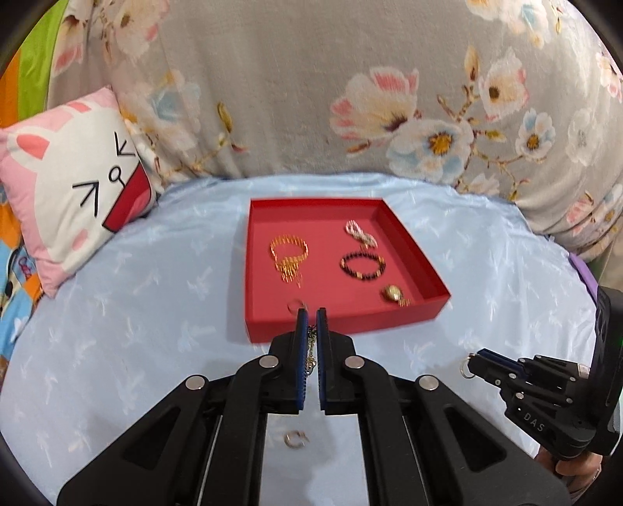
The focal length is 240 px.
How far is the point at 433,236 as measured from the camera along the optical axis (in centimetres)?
42.7

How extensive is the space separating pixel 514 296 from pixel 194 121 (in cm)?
72.5

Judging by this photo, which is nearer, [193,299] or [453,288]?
[193,299]

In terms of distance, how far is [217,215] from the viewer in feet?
1.348

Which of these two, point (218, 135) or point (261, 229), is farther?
point (218, 135)

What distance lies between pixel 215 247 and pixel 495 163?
0.694 m

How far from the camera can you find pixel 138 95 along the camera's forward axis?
0.340 m

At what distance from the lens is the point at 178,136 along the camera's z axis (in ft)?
1.412

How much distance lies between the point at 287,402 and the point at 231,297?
0.252 metres

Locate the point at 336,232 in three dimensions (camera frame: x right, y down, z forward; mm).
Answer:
(43, -34, 417)

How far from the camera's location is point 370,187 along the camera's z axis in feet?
1.700

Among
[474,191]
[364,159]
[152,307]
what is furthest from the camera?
[474,191]

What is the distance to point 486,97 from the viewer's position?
13.47 inches

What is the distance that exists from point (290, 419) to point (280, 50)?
540 mm

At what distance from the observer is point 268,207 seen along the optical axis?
40.4 cm

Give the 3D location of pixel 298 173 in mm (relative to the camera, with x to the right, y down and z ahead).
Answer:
(-31, -185, 539)

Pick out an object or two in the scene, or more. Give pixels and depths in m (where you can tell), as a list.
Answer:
- cat cushion (74, 195)
- gold bracelet (289, 251)
- floral blanket (351, 97): 0.395 m
- dark bead bracelet (362, 267)
- gold chain necklace (310, 352)

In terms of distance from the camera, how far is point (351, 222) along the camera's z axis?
420 mm
